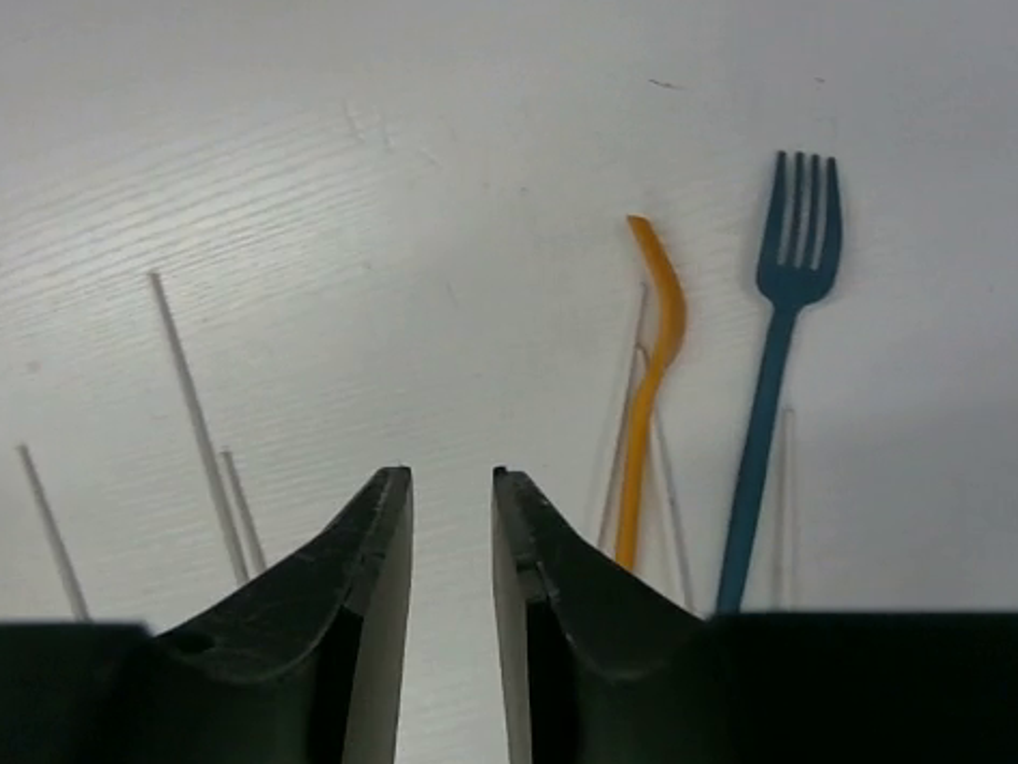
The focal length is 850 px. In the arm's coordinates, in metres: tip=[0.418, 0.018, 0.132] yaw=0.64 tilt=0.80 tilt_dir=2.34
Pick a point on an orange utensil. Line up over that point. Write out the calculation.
Orange utensil: at (651, 373)
Spot straight below the gripper: (507, 408)
Gap right in the picture ≈ 0.046 m
Gap up in the picture ≈ 0.012 m
Picture right, in the arm's axes = (cos(yaw), sin(yaw)) = (cos(0.64), sin(0.64)) = (0.802, 0.597)
Picture up, in the arm's axes = (-sin(yaw), cos(yaw)) = (-0.597, 0.802)
Move = gap right × picture right + gap up × picture up = 0.046 × (0.802, 0.597) + 0.012 × (-0.597, 0.802) = (0.030, 0.037) m
Target = tip + move = (0.418, 0.018) + (0.030, 0.037) = (0.448, 0.055) m
Length of the move = √(0.030² + 0.037²) = 0.048 m
Lined up to begin with (within 0.02 m)? 0.048 ≥ 0.02, so no
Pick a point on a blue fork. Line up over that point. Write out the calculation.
Blue fork: at (780, 330)
Spot straight below the gripper: (507, 408)
Gap right in the picture ≈ 0.085 m
Gap up in the picture ≈ 0.025 m
Picture right, in the arm's axes = (cos(yaw), sin(yaw)) = (cos(0.64), sin(0.64)) = (0.802, 0.597)
Picture up, in the arm's axes = (-sin(yaw), cos(yaw)) = (-0.597, 0.802)
Move = gap right × picture right + gap up × picture up = 0.085 × (0.802, 0.597) + 0.025 × (-0.597, 0.802) = (0.053, 0.071) m
Target = tip + move = (0.418, 0.018) + (0.053, 0.071) = (0.471, 0.089) m
Length of the move = √(0.053² + 0.071²) = 0.089 m
Lined up to begin with (within 0.02 m)? 0.089 ≥ 0.02, so no
